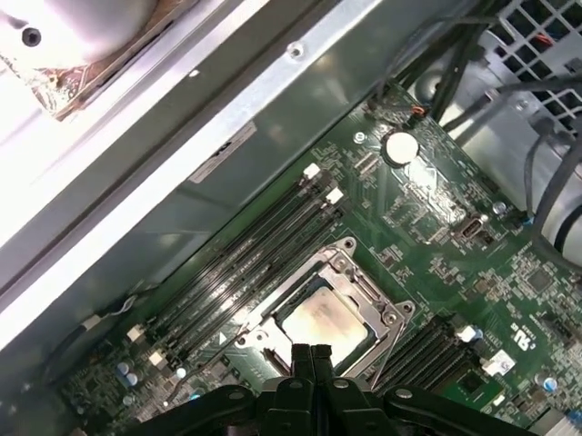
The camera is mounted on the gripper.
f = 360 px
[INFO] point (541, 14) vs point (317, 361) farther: point (541, 14)
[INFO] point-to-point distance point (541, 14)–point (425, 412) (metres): 0.216
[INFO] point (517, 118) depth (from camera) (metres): 0.246
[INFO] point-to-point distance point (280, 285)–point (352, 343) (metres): 0.057
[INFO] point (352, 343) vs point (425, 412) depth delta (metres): 0.124
